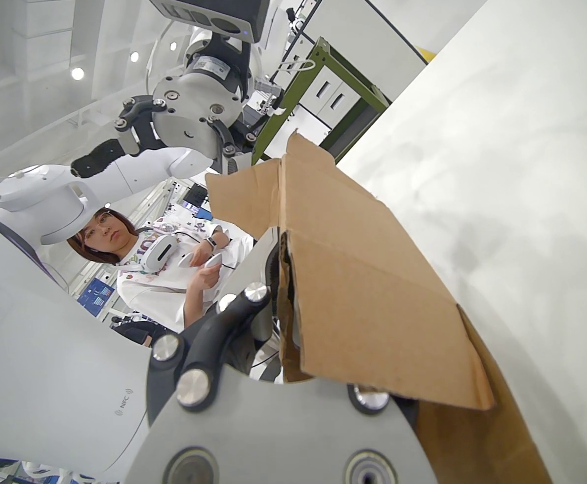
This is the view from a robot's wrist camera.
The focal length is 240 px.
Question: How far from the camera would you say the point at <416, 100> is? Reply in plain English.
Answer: Approximately 372 millimeters.

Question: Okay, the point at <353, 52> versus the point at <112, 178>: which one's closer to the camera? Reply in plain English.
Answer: That would be the point at <112, 178>.

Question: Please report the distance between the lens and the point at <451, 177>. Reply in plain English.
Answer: Depth: 261 millimeters.

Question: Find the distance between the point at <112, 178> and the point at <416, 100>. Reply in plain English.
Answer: Best guess: 572 millimeters.

